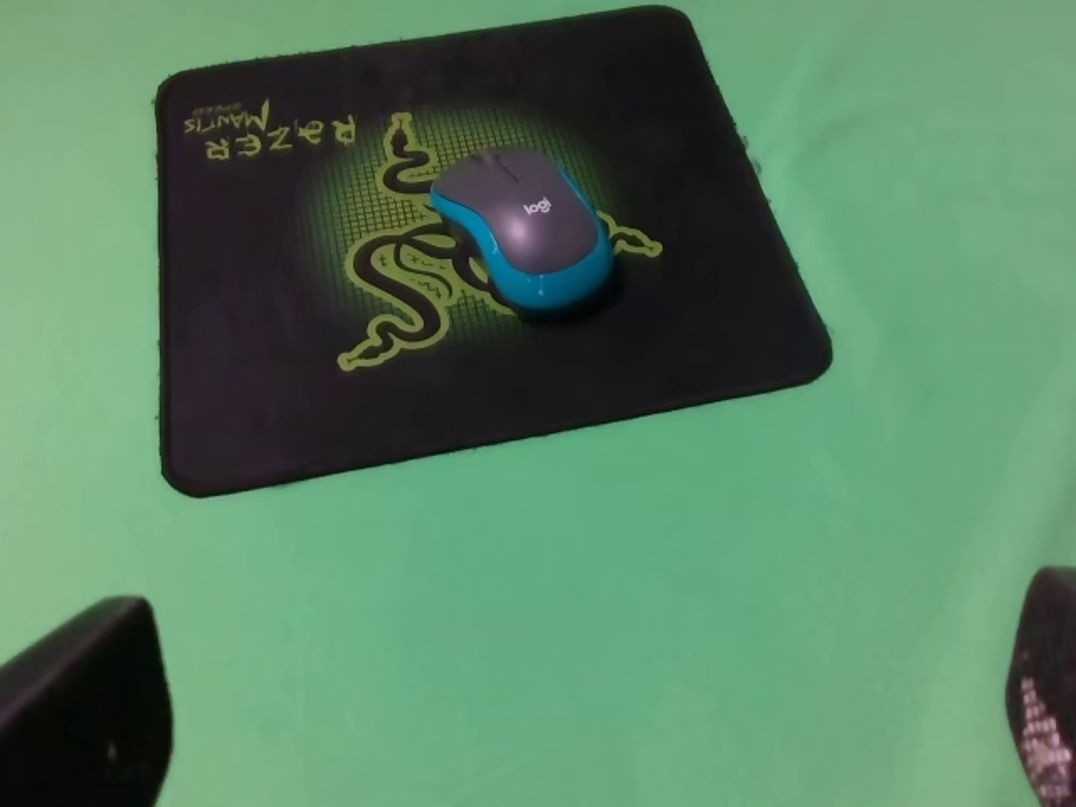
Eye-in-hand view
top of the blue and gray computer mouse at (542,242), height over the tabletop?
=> 0.039 meters
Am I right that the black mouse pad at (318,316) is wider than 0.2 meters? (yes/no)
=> yes
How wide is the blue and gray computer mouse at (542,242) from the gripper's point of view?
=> 0.050 meters
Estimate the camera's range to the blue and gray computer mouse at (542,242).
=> 0.416 meters
